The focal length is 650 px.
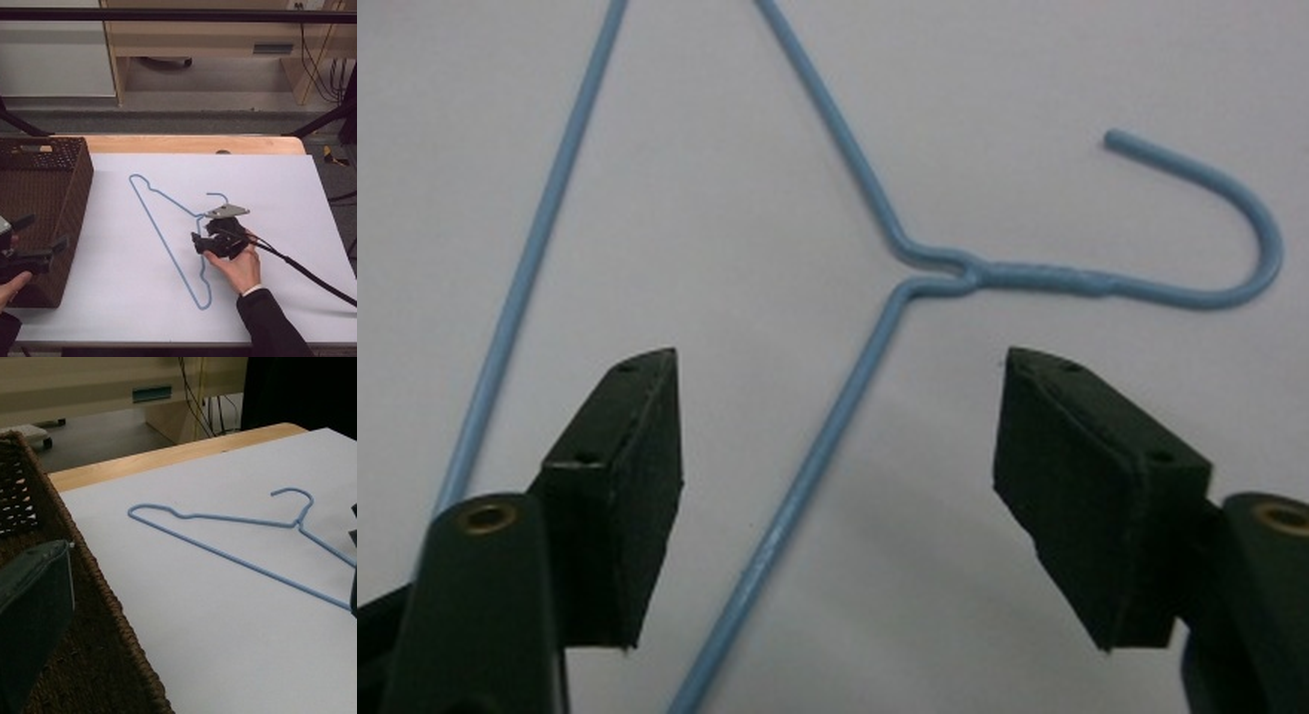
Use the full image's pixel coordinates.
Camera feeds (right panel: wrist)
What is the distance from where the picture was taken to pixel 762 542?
0.444ft

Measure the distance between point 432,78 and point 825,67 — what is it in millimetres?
130

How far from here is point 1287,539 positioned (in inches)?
2.61

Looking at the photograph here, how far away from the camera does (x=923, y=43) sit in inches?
8.59

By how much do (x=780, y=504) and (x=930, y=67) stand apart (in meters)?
0.152

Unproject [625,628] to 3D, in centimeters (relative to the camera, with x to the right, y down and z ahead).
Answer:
(-2.3, 3.0, 7.0)

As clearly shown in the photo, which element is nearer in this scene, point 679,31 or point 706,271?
point 706,271

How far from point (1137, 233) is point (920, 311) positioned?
2.60 inches

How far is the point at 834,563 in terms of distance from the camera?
13.4cm

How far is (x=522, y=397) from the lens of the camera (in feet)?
0.488

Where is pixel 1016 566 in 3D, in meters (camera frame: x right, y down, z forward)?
(0.037, 0.043, 0.136)

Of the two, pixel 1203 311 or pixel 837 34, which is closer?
pixel 1203 311

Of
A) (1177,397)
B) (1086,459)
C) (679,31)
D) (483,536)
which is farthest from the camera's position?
(679,31)

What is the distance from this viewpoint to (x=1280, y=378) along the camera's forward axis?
6.33 inches

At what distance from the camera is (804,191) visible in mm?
184

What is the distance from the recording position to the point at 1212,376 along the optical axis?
0.160 meters

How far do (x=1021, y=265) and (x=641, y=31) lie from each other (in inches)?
5.98
